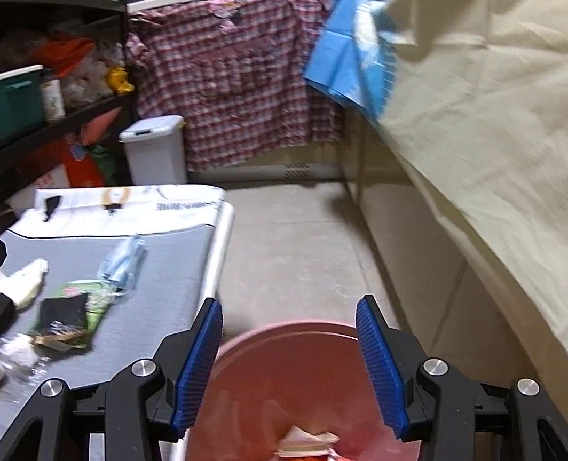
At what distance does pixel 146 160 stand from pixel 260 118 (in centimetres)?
45.6

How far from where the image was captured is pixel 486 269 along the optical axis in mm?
220

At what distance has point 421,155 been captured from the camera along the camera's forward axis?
349 millimetres

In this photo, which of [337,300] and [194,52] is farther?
[194,52]

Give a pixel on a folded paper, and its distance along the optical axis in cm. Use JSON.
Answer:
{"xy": [304, 442], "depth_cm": 42.7}

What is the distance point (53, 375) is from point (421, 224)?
1.817ft

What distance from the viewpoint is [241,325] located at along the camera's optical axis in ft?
2.425

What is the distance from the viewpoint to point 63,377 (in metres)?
0.248

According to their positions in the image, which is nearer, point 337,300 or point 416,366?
point 416,366

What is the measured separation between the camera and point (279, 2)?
97.7cm

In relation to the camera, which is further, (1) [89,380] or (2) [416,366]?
(1) [89,380]

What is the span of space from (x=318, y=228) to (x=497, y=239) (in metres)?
0.882

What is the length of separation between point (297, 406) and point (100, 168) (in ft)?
3.440

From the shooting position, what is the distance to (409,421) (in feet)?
0.205

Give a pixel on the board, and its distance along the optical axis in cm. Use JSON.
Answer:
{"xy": [160, 303], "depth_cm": 33.8}

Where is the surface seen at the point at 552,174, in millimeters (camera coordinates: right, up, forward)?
(169, 35, 153)

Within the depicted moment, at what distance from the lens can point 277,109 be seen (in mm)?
1187

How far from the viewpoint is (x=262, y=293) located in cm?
83.0

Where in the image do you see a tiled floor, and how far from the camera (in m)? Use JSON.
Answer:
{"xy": [299, 239], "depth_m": 1.031}

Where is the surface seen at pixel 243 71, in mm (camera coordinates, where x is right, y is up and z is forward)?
(-152, 587, 1105)
